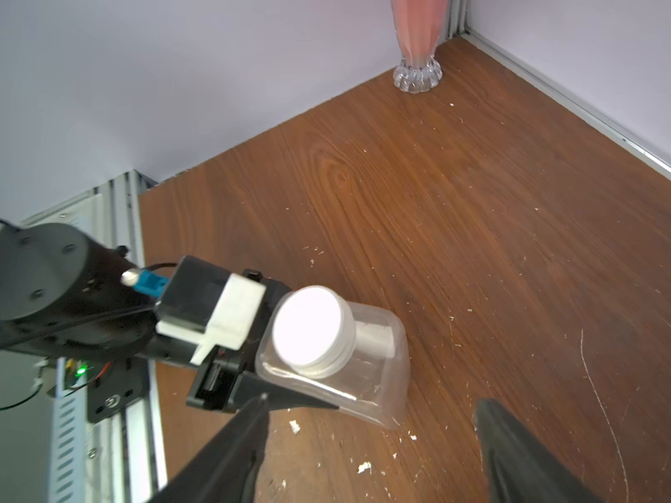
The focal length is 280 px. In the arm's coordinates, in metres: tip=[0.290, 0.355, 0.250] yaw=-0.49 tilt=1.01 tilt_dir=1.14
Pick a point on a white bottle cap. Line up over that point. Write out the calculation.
White bottle cap: pixel (314, 322)
Where the gripper would land: (382, 428)
Offset right in the image ≈ -0.027 m
Offset up in the image ≈ 0.040 m
Image right, in the arm's axes = (cos(yaw), sin(yaw)) = (cos(-0.49), sin(-0.49)) = (0.882, -0.471)
Image up, in the arm's axes = (-sin(yaw), cos(yaw)) = (0.471, 0.882)
Move = offset right × image right + offset up × image up = -0.027 × (0.882, -0.471) + 0.040 × (0.471, 0.882) = (-0.005, 0.048) m
New position = tip + move = (0.290, 0.355) + (-0.005, 0.048) = (0.285, 0.403) m
Distance to move = √((-0.005)² + 0.048²) = 0.048 m
Lined up already (within 0.02 m)? 0.048 ≥ 0.02, so no
